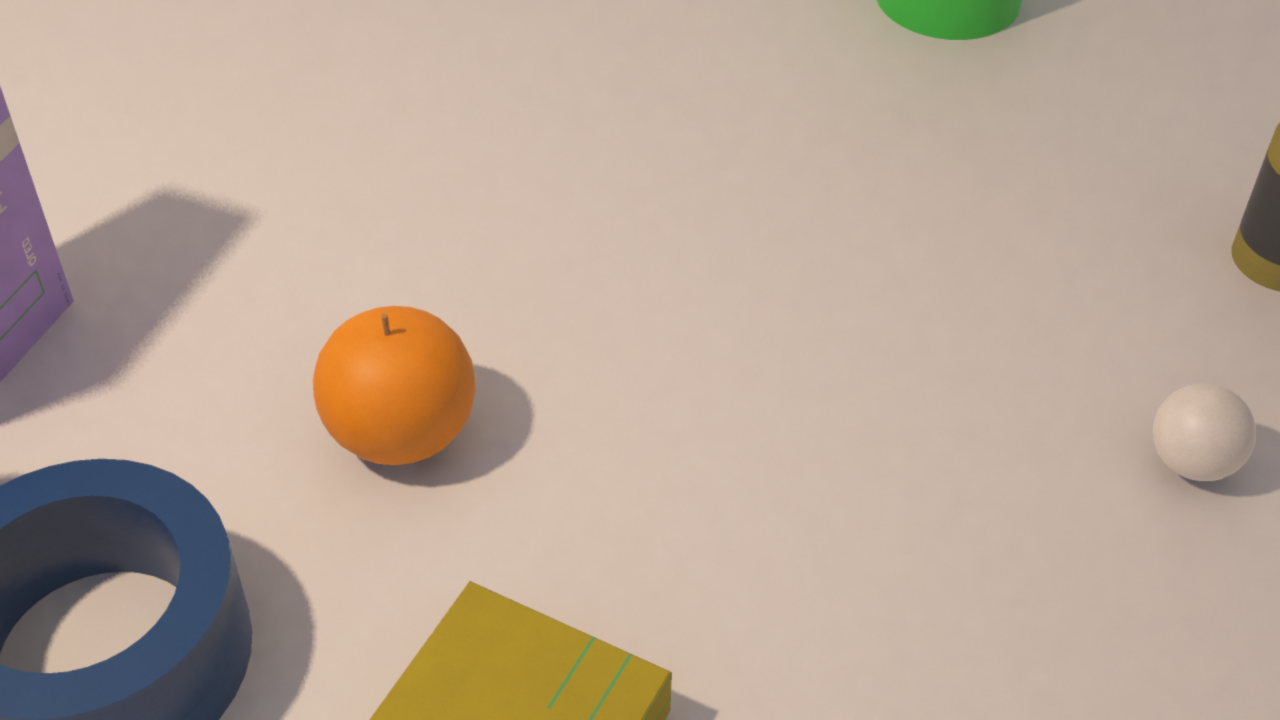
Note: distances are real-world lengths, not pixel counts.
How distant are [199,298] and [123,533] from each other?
15.3 centimetres

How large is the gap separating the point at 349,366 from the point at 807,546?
194 millimetres

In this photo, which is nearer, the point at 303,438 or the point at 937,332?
the point at 303,438

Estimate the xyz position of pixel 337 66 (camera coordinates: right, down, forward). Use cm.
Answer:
(-15.8, -15.3, 86.5)

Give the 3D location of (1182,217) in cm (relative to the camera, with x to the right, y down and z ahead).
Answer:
(26.0, -6.8, 79.2)

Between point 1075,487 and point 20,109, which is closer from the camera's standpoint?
point 1075,487

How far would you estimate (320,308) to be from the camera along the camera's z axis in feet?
2.44

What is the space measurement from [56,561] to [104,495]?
0.135 feet

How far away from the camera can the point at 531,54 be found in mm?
874

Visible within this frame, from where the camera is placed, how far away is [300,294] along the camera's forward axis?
0.75 metres

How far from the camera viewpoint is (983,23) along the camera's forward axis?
0.88 metres

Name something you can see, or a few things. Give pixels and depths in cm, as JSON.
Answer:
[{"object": "ball", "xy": [1204, 432], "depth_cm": 65.4}]

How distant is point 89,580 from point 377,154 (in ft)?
0.88

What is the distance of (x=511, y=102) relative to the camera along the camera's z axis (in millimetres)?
846

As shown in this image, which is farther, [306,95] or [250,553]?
[306,95]

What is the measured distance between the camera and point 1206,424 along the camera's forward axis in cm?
65.5

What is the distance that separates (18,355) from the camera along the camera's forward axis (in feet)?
2.35

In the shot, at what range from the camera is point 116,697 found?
1.812 ft
